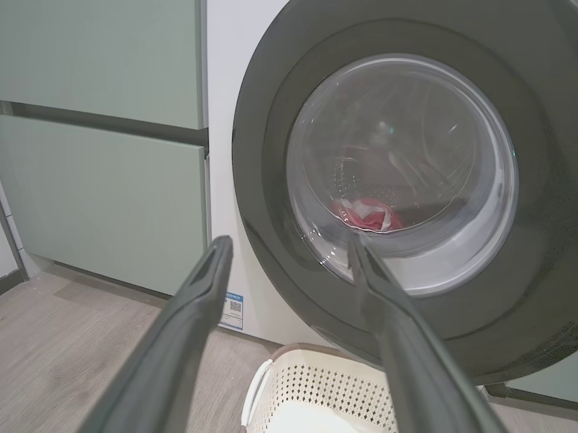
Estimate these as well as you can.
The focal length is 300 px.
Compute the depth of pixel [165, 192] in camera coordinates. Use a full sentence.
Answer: In this image, the depth of pixel [165, 192] is roughly 600mm.
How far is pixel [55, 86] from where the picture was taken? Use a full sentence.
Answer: Along the camera's viewing axis, pixel [55, 86] is 561mm out.
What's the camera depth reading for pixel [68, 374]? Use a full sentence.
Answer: The depth of pixel [68, 374] is 660mm.
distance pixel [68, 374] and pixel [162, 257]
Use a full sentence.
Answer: The real-world distance between pixel [68, 374] and pixel [162, 257] is approximately 326mm.
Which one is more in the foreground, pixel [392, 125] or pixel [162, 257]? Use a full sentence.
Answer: Of pixel [392, 125] and pixel [162, 257], the shallower in depth is pixel [392, 125].
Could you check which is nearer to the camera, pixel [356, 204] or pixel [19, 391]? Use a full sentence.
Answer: Measured from the camera, the closer of pixel [356, 204] and pixel [19, 391] is pixel [356, 204].
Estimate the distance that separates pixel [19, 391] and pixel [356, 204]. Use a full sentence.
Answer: The vector from pixel [19, 391] to pixel [356, 204] has a length of 796mm.
